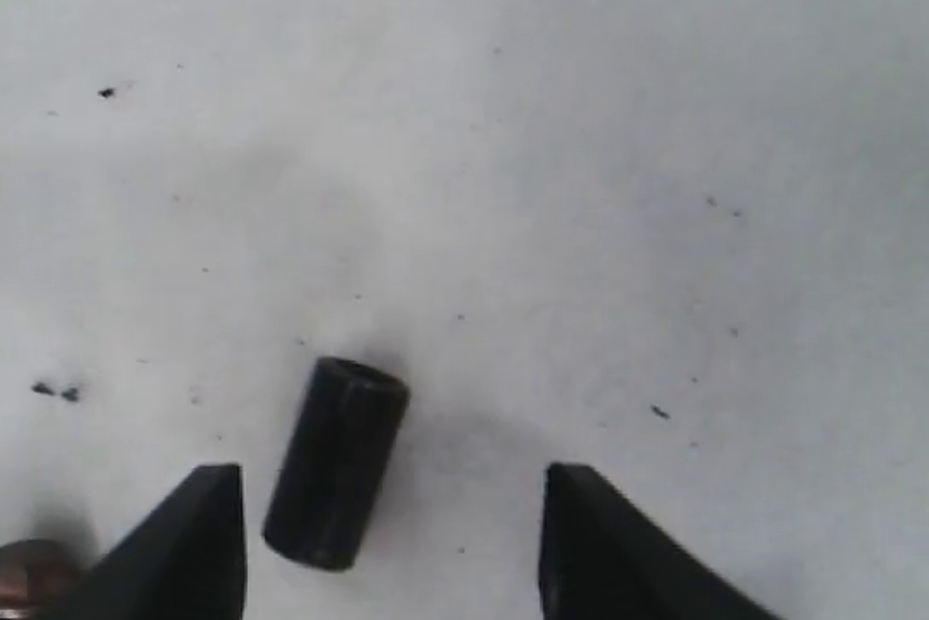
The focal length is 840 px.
the black sleeve overall length: 3.6 cm.
the black sleeve depth estimate: 14.4 cm.
required jaw opening for the black sleeve: 1.7 cm.
